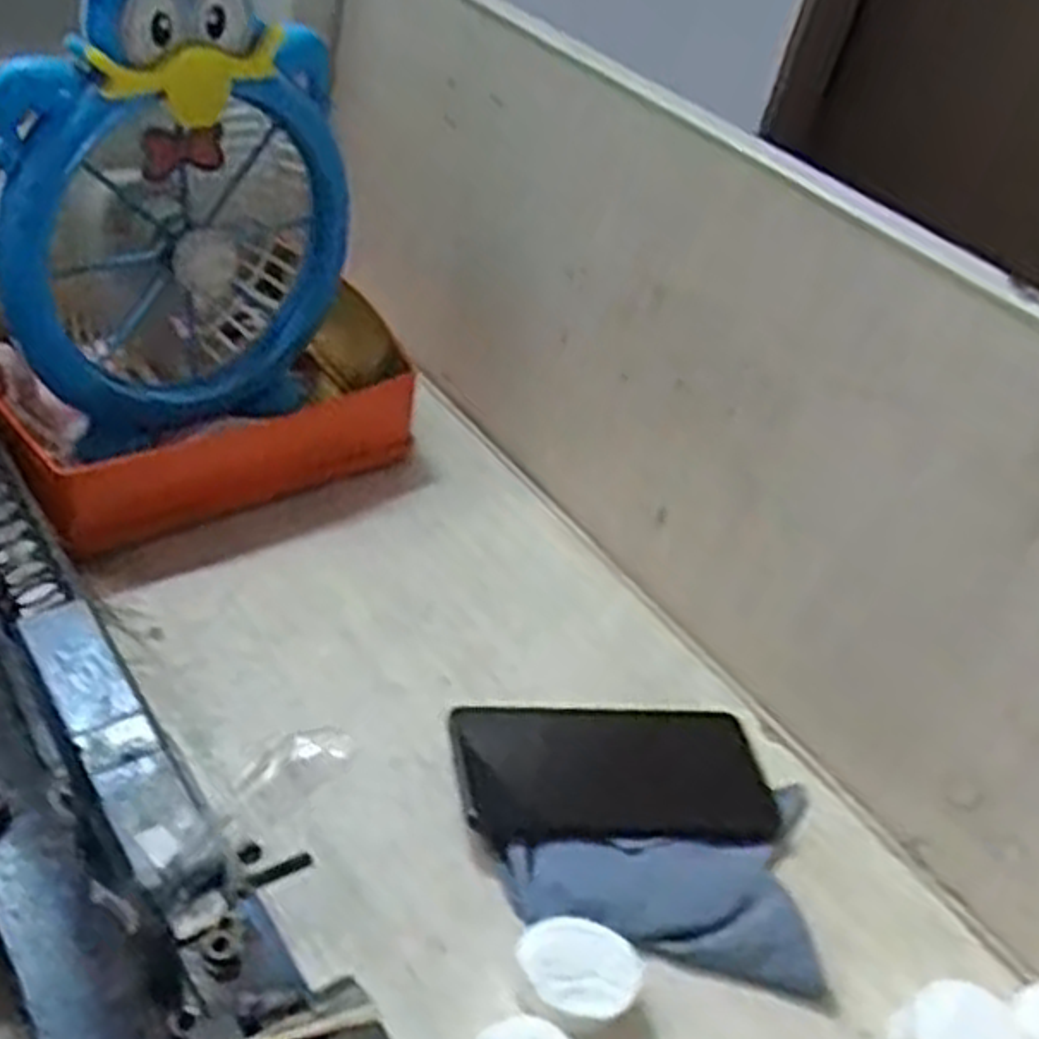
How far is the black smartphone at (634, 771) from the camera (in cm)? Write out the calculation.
Opposite edges: (458, 780), (762, 769)
True span parallel to the image plane ≈ 15.3 cm
Span in the image = √((762 − 458)² + (780 − 769)²) = 304 px
Focal length ≈ 1180 px
Depth = focal length × true span ÷ span in the image = 1180 × 15.3 ÷ 304 = 59.4 cm
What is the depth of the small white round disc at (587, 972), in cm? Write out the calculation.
Opposite edges: (518, 966), (644, 966)
True span parallel to the image plane ≈ 5.4 cm
Span in the image = 644 − 518 = 126 px
Depth = focal length × true span ÷ span in the image = 1180 × 5.4 ÷ 126 = 50.6 cm
